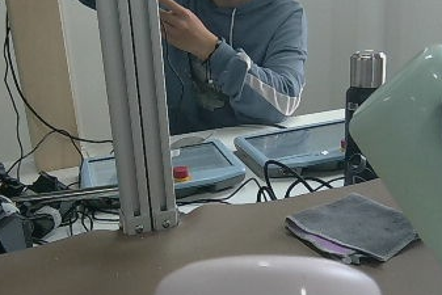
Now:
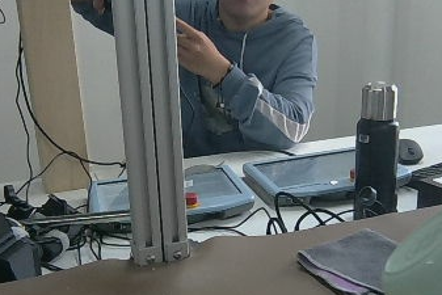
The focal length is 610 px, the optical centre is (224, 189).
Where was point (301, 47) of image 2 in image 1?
[290, 21]
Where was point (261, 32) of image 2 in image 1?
[250, 7]
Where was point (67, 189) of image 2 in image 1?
[59, 167]
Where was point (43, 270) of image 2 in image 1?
[34, 245]
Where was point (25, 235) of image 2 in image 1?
[15, 211]
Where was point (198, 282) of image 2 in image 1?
[187, 250]
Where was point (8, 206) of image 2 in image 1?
out of view
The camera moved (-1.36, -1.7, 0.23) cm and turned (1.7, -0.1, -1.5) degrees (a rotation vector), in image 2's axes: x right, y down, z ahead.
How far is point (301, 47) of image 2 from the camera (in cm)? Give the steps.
Same point in image 1: (290, 21)
Lens distortion: small
Corrected for the turn = (290, 21) rotated by (-1.7, 0.1, 1.5) degrees = (295, 42)
Parallax in x = 295 - 301 = -6 px, too small to triangulate
Estimated depth ~ 143.5 cm
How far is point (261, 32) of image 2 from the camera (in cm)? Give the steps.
Same point in image 1: (250, 7)
Lens distortion: small
Corrected for the turn = (250, 7) rotated by (-1.7, 0.1, 1.5) degrees = (255, 27)
Parallax in x = 255 - 261 = -6 px, too small to triangulate
Estimated depth ~ 141.9 cm
